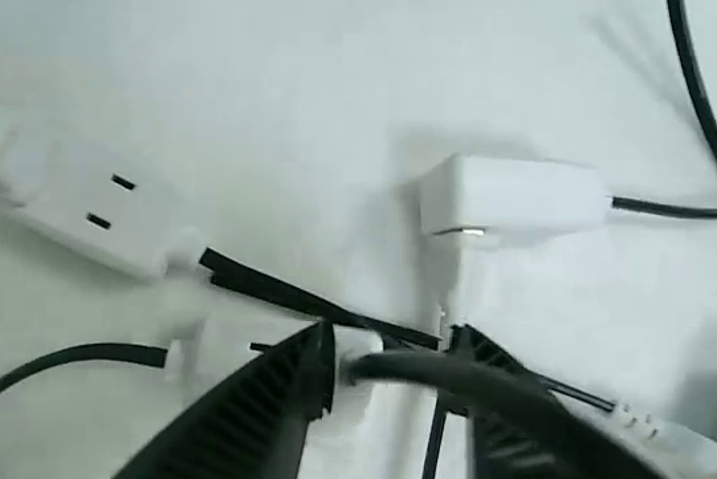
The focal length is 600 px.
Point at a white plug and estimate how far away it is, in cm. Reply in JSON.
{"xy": [68, 187], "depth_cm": 16.1}
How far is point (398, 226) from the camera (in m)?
0.193
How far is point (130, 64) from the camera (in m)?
0.186
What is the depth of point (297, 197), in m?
0.188
